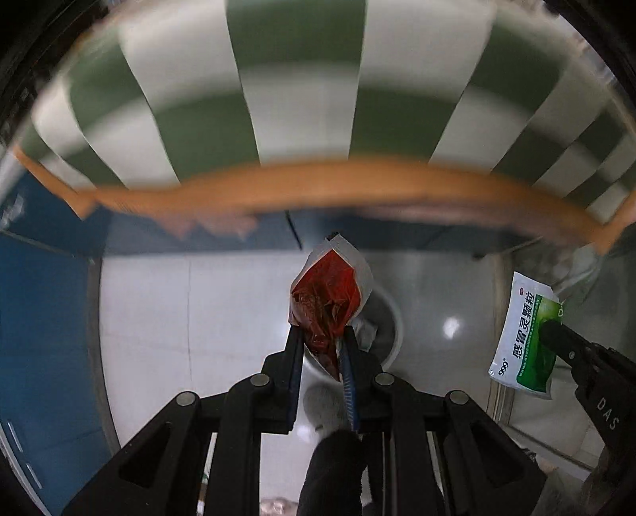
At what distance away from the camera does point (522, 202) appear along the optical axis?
230 mm

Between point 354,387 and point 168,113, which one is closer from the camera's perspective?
point 354,387

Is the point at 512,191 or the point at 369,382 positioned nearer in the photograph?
the point at 369,382

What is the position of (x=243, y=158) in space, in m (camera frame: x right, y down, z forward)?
(-0.071, -0.100, 0.194)

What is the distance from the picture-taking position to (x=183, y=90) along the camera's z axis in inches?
4.61

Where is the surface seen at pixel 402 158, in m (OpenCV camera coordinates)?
(0.076, -0.105, 0.203)

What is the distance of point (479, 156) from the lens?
0.185m

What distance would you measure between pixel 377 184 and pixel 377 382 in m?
0.200

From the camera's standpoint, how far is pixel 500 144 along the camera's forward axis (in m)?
0.161

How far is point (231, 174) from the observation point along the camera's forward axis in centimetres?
20.8

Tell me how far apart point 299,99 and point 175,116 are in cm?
9.8

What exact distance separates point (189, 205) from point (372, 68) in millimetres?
220

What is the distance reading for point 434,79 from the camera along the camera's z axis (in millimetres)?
116

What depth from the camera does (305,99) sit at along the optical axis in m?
0.143

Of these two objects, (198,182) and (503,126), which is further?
(198,182)

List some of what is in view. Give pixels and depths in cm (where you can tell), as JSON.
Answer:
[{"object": "sachet", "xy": [524, 337]}, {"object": "torn red sauce packet", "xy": [328, 301]}, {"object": "white trash bin", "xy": [391, 330], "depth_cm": 57.6}]

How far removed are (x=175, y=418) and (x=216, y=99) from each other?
0.619 feet

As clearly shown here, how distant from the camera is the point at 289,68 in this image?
11.7 cm
